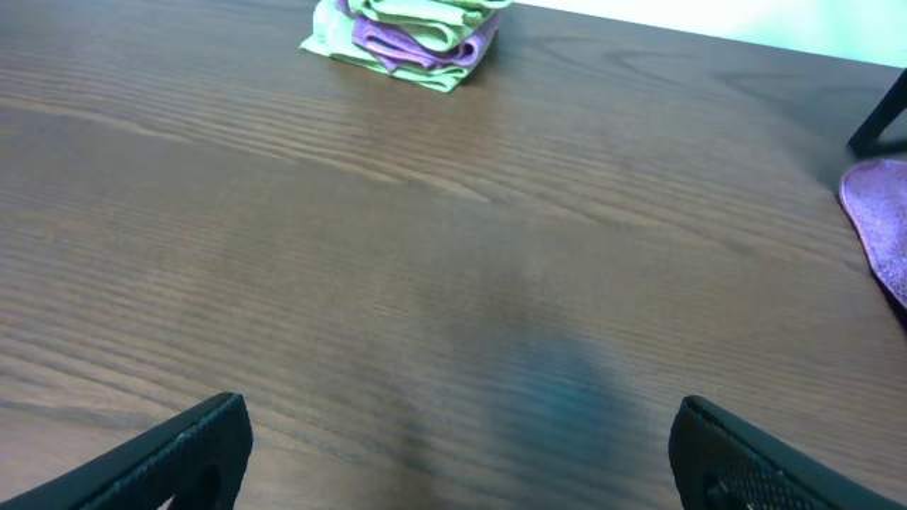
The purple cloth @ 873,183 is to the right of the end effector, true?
Yes.
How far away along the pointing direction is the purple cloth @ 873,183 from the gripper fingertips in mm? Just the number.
276
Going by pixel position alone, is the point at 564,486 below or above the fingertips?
Below.
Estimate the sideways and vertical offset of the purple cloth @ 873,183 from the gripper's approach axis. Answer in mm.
326 to the right; 34 down
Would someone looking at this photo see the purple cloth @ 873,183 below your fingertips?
No.
